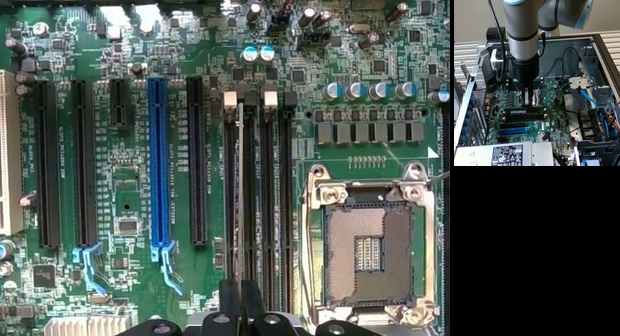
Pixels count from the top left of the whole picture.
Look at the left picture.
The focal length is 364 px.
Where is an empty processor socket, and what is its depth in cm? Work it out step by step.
Position in the image: (374, 248)
Edge pixels: (368, 205), (368, 304)
Size in the image = 304 - 205 = 99 px
True size ~ 5.7 cm
Depth = focal length * true size / size in the image = 364 * 5.7 / 99 = 21.0 cm
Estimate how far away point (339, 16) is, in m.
0.203
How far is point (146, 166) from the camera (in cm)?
20.3
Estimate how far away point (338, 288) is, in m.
0.204
